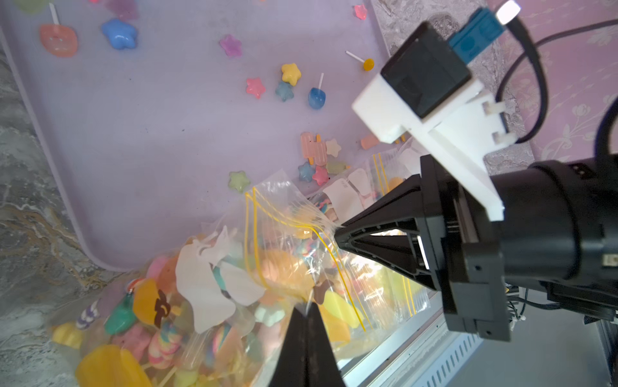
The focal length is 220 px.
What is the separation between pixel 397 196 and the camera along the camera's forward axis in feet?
0.502

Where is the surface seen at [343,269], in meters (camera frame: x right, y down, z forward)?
(0.034, 0.070, 0.203)

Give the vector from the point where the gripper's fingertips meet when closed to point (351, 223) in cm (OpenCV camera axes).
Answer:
(3.6, -2.5, 8.2)

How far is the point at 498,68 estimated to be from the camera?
455mm

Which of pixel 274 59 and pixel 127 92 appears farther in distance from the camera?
pixel 274 59

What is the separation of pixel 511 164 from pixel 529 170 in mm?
424

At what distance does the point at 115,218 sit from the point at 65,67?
0.121m

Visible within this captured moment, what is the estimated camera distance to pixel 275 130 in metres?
0.242

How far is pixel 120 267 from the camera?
0.568ft

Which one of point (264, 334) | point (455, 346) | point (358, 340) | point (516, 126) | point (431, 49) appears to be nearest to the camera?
point (431, 49)

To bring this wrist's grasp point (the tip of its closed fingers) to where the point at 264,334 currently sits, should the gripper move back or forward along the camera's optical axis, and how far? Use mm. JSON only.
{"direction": "forward", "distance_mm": 70}

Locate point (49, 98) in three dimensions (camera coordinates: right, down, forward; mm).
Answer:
(-203, -68, 170)

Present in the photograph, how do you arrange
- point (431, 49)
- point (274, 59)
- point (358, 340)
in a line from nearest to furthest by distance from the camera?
point (431, 49)
point (358, 340)
point (274, 59)

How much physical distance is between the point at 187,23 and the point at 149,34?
37 mm

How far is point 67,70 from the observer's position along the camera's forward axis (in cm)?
17.6

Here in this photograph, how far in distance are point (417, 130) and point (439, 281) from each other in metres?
0.097

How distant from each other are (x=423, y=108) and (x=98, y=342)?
0.795 ft

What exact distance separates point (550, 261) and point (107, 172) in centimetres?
29.8

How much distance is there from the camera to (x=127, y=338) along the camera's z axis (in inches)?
5.84

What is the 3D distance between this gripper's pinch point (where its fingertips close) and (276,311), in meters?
0.086

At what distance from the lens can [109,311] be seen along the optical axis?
5.97 inches

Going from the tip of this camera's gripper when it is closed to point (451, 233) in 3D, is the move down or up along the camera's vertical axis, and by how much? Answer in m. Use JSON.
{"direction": "up", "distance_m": 0.026}

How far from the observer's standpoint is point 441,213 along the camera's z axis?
0.119 meters

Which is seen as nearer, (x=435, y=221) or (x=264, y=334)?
(x=435, y=221)

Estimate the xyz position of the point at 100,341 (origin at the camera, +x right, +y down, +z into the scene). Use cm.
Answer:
(-14.1, 9.7, 14.8)

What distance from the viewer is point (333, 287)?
0.205 meters

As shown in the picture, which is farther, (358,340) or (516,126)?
(516,126)
